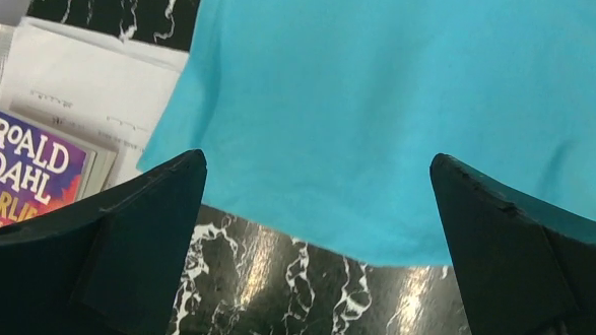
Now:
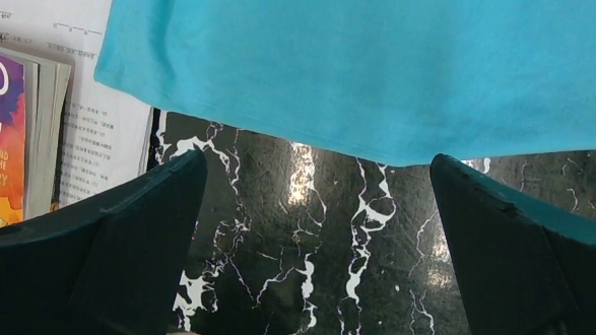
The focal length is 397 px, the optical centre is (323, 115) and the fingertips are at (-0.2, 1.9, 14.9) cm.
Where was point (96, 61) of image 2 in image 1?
[141, 153]
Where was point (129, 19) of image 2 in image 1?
[176, 126]
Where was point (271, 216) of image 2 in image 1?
[266, 300]
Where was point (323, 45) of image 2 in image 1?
[327, 163]
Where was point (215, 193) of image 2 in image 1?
[221, 274]
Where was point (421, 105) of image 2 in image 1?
[398, 218]
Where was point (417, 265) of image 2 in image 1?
out of view
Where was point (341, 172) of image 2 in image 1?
[330, 266]
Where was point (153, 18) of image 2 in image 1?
[196, 127]
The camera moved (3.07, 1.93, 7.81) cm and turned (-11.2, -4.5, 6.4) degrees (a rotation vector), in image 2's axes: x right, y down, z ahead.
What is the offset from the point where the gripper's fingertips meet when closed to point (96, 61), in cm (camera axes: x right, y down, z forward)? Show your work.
Match in image 1: (141, 153)
Lens distortion: small
Without the rotation = (141, 153) rotated by (11.2, 4.5, -6.4) degrees = (179, 93)
Parallax in x = 179 - 96 = 83 px
Pixels from centre = 179 - 323 = -144 px
Depth = (focal length * move right - pixels from centre * move ahead) / parallax = (397 * 3.07 - (-144) * 7.81) / 83 = (1218.79 - (-1124.64)) / 83 = 2343.43 / 83 = 28.2 cm
Right of the camera ≈ -16.3 cm
Down from the camera ≈ -3.9 cm
Offset = (right, down, depth) - fingertips = (-16.3, -3.9, 28.2) - (-0.2, 1.9, 14.9) = (-16.1, -5.8, 13.3) cm
Is that point where the fingertips would close? no
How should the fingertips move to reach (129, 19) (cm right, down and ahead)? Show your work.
Match in image 1: (176, 126)
Lens distortion: small
Without the rotation = (176, 126) rotated by (11.2, 4.5, -6.4) degrees = (207, 63)
Parallax in x = 207 - 129 = 78 px
Pixels from centre = 207 - 323 = -116 px
Depth = (focal length * move right - pixels from centre * move ahead) / parallax = (397 * 3.07 - (-116) * 7.81) / 78 = (1218.79 - (-905.96)) / 78 = 2124.75 / 78 = 27.2 cm
Right of the camera ≈ -13.5 cm
Down from the camera ≈ -6.6 cm
Offset = (right, down, depth) - fingertips = (-13.5, -6.6, 27.2) - (-0.2, 1.9, 14.9) = (-13.3, -8.5, 12.3) cm
Is that point where the fingertips would close? no
